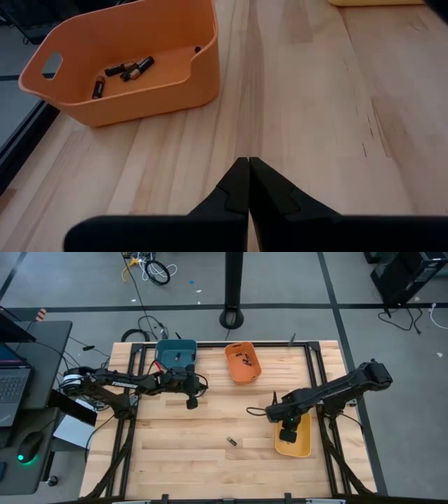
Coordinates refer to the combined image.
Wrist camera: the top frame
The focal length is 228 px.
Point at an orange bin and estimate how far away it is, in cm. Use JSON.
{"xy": [175, 83], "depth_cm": 22.7}
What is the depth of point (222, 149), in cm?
22.9
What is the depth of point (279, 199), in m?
0.066
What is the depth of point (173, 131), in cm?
25.3
